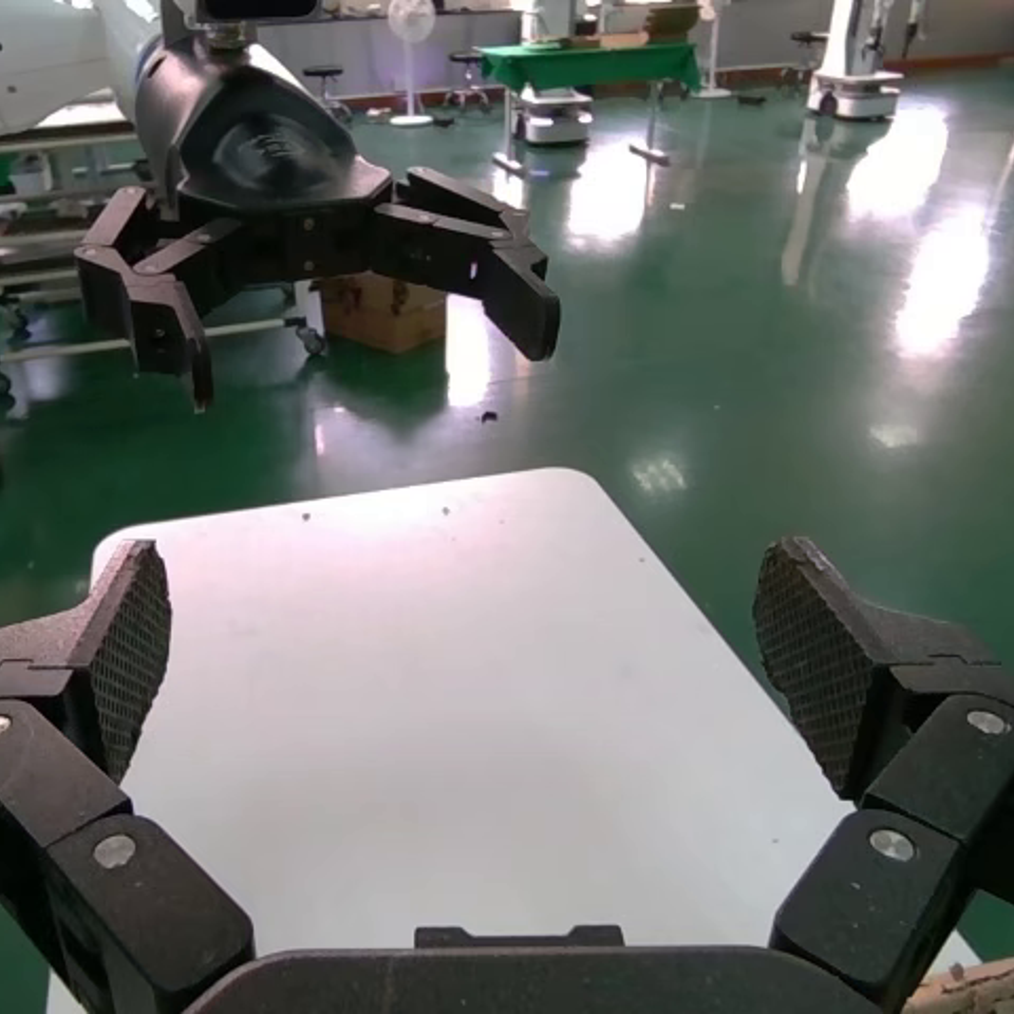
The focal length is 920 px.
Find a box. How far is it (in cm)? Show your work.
Position in the image: (389, 315)
Edges: (323, 298), (443, 328)
Size in pixels = √((443 − 323)² + (328 − 298)²) = 124 px
Actual size ≈ 43.4 cm
Distance = focal length × actual size ÷ size in pixels = 920 × 43.4 ÷ 124 = 322.0 cm
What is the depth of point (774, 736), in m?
0.720
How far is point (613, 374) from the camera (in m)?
2.788
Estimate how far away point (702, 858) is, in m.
0.632
